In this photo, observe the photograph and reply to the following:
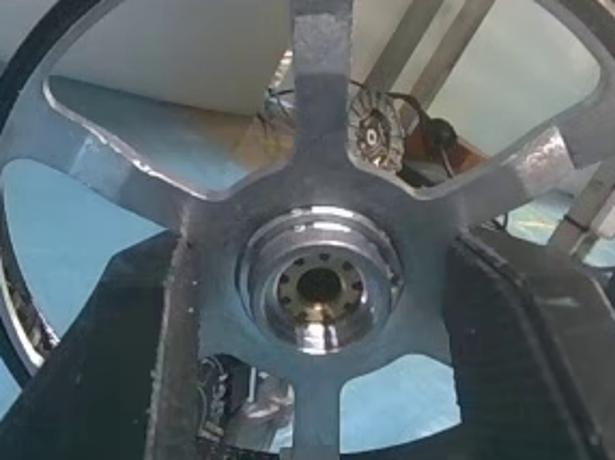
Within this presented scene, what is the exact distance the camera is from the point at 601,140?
98 millimetres

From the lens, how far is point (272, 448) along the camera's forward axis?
12.0 centimetres

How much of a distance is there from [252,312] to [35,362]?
1.26 inches

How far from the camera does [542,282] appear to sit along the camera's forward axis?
8.1cm

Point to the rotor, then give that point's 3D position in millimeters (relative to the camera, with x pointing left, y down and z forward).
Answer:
(325, 205), at (-2, -3, 100)

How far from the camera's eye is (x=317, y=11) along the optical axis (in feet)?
0.297

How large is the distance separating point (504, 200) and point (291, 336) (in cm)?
3.0

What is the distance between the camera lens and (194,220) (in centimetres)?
10.0

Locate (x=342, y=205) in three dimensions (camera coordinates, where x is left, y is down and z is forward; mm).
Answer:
(-4, -3, 100)

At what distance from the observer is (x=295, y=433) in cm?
11.2

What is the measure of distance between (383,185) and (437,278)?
0.013m

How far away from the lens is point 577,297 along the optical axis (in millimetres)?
79

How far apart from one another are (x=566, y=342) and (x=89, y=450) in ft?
0.130

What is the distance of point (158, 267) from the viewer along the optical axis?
0.082 metres

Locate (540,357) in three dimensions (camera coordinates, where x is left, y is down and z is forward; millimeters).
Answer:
(-19, 11, 73)
